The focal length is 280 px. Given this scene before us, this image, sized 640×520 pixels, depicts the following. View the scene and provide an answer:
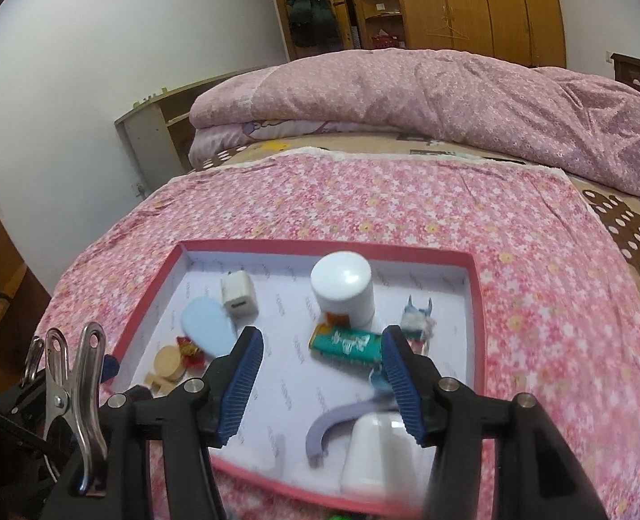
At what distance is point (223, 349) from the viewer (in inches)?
7.49

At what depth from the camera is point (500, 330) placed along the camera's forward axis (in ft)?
0.545

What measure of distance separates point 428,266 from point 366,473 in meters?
0.151

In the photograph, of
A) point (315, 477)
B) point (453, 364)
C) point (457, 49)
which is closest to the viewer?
point (315, 477)

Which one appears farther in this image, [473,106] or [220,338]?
[473,106]

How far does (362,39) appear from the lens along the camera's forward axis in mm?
2277

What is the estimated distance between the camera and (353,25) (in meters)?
2.181

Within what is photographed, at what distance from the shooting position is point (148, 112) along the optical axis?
1.058 metres

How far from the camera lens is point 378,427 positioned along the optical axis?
13.1cm

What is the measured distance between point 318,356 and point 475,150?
0.507 metres

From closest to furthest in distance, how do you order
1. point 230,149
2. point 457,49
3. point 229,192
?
1. point 229,192
2. point 230,149
3. point 457,49

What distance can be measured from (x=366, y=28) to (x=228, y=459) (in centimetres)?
337.6

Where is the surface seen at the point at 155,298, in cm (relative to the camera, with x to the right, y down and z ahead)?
(-16.4, 3.8, 23.8)

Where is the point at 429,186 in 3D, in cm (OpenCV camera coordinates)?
(14.7, -9.8, 33.9)

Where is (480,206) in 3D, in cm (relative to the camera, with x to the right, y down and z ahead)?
(19.7, -6.7, 29.3)

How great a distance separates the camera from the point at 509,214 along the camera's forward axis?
27.5 cm

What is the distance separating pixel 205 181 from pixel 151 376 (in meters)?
0.408

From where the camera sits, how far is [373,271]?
0.221 meters

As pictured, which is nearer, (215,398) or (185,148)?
(215,398)

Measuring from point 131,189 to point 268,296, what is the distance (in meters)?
1.600

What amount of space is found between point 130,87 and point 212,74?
790 millimetres

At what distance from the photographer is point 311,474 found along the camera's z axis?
0.438 ft

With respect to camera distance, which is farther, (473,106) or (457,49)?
(457,49)
